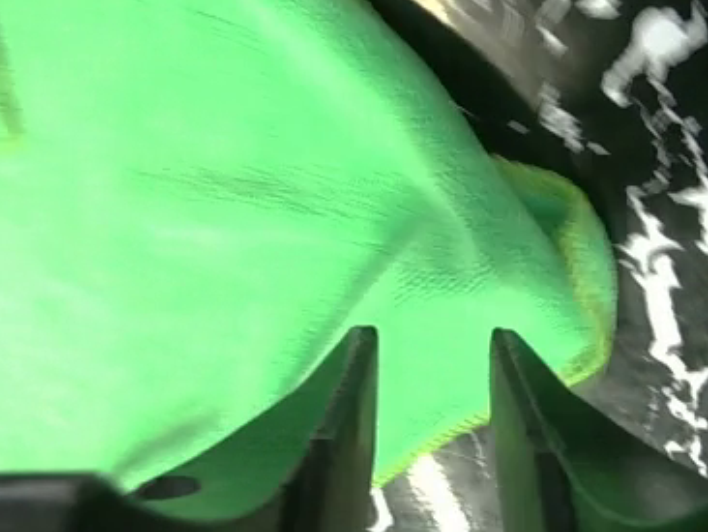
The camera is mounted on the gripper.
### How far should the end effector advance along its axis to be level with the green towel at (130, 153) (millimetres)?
68 millimetres

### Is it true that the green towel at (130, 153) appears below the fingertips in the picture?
no

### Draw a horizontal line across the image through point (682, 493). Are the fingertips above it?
yes

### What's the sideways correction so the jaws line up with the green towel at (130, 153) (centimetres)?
left by 8.1 centimetres

